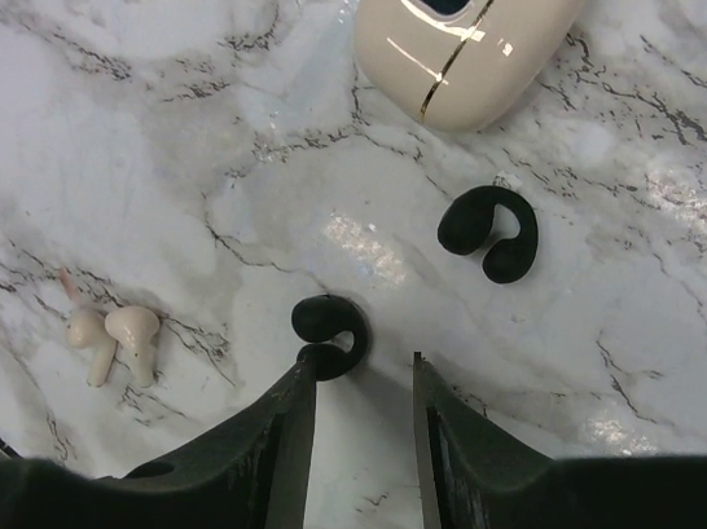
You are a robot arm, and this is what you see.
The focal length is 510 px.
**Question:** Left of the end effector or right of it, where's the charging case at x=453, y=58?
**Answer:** right

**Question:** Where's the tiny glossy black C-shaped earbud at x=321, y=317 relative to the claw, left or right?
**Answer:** left

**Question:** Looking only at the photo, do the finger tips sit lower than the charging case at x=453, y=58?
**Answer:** yes

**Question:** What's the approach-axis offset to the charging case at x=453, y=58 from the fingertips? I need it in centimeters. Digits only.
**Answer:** 3.2

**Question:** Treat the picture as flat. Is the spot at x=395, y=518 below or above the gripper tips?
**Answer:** below

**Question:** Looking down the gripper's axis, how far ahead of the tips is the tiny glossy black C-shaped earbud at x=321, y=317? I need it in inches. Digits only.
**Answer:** 0.6

